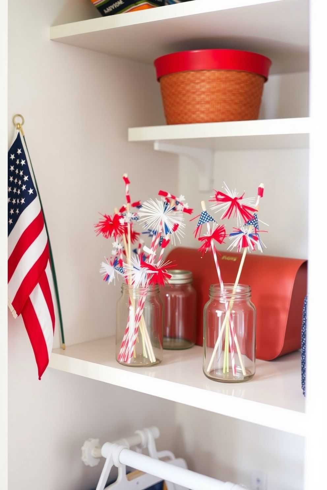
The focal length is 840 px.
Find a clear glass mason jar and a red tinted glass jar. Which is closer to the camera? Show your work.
Clear glass mason jar: pixel (229, 335), depth: about 120.9 cm
Red tinted glass jar: pixel (179, 311), depth: about 139.1 cm
Compare the depths: 120.9 < 139.1
Answer: clear glass mason jar
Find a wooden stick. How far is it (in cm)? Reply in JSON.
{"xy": [225, 320], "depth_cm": 121.0}
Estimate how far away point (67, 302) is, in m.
1.380
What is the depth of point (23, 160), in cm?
125.2
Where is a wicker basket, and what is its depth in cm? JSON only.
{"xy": [211, 86], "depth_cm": 128.4}
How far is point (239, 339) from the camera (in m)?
1.220
